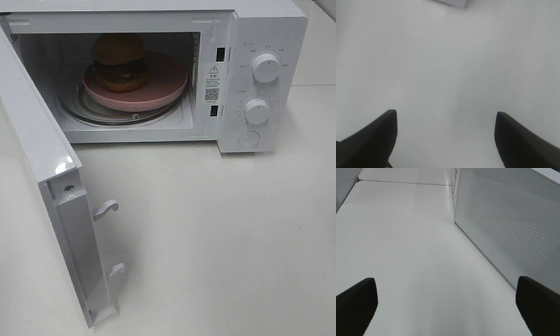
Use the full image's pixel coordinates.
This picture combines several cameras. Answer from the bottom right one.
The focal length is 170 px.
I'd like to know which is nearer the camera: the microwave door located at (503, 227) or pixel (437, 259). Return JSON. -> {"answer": "microwave door located at (503, 227)"}
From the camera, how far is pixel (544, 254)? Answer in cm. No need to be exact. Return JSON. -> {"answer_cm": 29}
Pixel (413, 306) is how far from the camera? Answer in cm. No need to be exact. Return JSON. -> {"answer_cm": 34}
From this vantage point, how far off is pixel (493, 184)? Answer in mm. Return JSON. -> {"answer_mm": 340}
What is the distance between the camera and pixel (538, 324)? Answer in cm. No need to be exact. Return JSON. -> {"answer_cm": 10}
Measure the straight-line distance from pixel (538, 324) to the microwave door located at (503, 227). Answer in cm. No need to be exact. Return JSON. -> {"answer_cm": 28}
